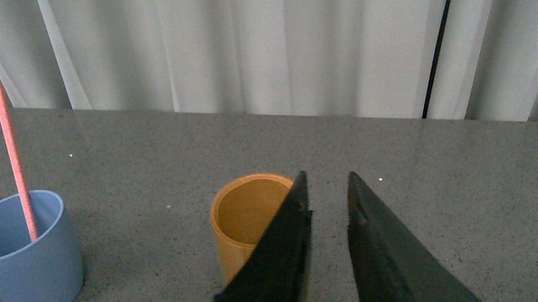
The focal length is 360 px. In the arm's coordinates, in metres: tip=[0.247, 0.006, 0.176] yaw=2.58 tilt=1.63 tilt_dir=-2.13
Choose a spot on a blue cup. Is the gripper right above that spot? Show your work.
Blue cup: pixel (41, 271)
Going straight down, the gripper lands: below the image
Offset right in the image ≈ -0.230 m
Offset up in the image ≈ 0.129 m
Image right, in the arm's axes = (cos(yaw), sin(yaw)) = (cos(2.58), sin(2.58)) = (-0.846, 0.533)
Image up, in the arm's axes = (-sin(yaw), cos(yaw)) = (-0.533, -0.846)
Move = offset right · image right + offset up · image up = -0.230 · (-0.846, 0.533) + 0.129 · (-0.533, -0.846) = (0.126, -0.232) m
Target = tip + move = (0.247, 0.006) + (0.126, -0.232) = (0.373, -0.226) m
Distance to move = √(0.126² + (-0.232)²) = 0.264 m
Lined up (within 0.02 m)? 0.264 ≥ 0.02, so no
